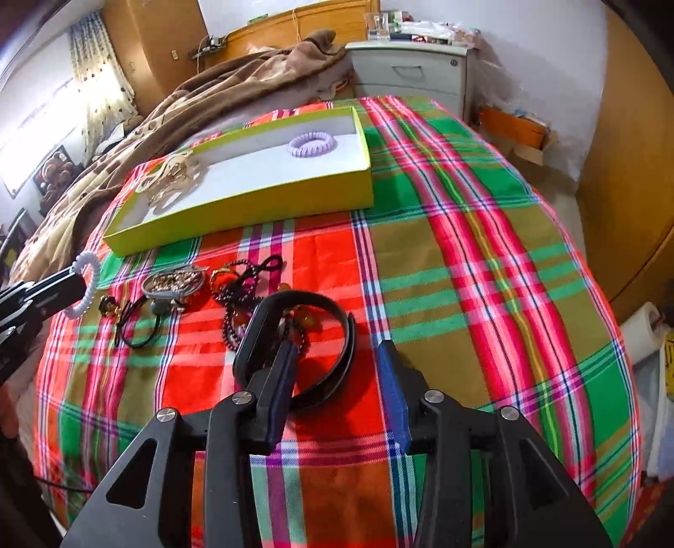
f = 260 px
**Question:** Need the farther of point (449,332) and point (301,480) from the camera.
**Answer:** point (449,332)

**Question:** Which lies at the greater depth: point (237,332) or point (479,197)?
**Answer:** point (479,197)

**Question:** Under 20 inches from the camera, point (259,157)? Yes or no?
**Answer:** yes

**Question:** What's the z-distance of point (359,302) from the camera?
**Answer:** 5.7 inches

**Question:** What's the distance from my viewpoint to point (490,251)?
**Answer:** 5.9 inches

